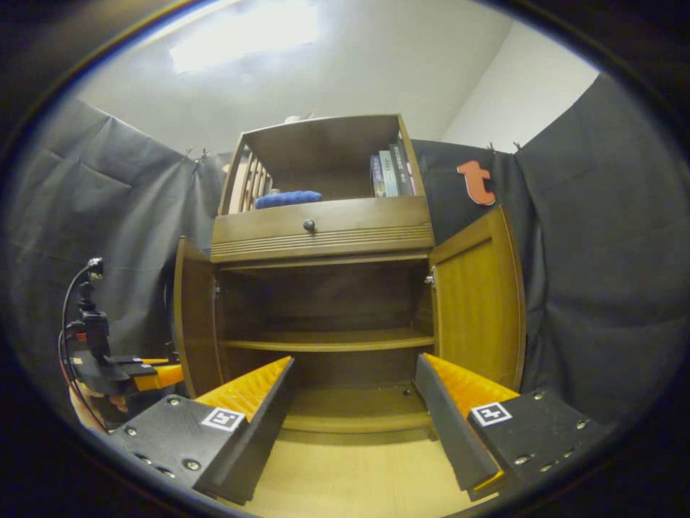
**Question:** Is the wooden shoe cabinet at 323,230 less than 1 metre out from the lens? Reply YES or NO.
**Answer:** YES

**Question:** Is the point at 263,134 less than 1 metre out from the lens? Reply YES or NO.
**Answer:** YES

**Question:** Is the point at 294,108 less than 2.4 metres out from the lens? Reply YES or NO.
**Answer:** YES

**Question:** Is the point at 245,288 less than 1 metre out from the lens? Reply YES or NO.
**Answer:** YES

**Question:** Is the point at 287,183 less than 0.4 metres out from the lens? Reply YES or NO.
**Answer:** NO

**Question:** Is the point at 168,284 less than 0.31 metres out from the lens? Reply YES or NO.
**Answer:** NO

